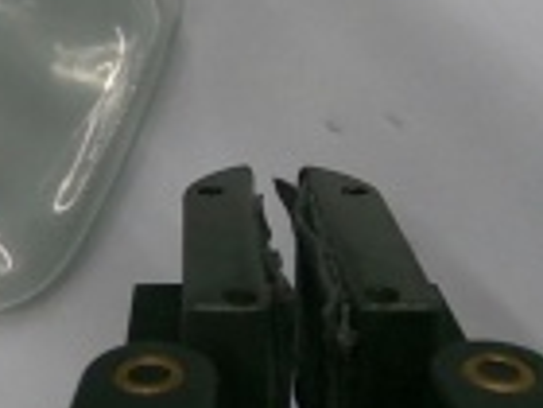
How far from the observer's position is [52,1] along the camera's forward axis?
0.498 ft

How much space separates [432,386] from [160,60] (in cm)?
9.3

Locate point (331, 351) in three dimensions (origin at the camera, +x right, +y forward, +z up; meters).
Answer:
(0.005, 0.075, -0.013)

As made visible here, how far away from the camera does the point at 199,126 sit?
0.470ft

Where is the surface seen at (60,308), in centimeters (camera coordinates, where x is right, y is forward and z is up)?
(-3.4, 13.4, -1.7)

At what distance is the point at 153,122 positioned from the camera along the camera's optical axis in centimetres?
14.4

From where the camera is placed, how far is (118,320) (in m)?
0.13

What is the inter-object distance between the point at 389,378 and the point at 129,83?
8.8 cm

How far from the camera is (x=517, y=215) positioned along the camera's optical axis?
137 millimetres

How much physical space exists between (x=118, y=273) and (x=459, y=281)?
0.177 feet

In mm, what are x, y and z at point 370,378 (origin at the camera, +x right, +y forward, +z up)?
(8, 73, -15)

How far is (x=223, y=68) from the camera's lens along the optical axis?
0.15 metres

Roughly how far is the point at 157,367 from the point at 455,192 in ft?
0.27

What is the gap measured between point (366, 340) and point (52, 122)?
0.09 metres

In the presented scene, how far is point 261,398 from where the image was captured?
0.07 metres

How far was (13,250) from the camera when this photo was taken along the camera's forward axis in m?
0.14

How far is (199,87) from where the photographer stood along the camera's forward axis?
146mm
